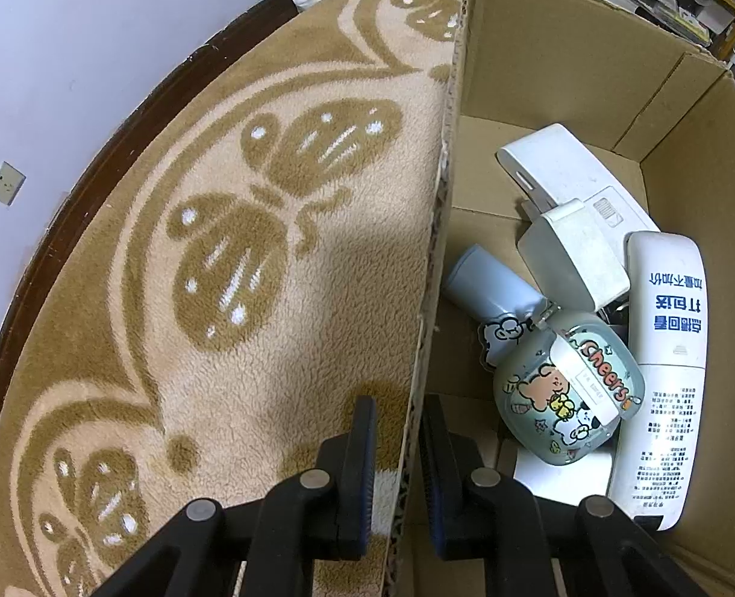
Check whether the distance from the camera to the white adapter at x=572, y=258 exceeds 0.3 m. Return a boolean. false
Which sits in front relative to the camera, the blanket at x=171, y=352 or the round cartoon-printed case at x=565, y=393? round cartoon-printed case
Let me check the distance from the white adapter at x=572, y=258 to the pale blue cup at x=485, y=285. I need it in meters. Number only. 0.041
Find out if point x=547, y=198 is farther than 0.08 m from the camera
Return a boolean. true
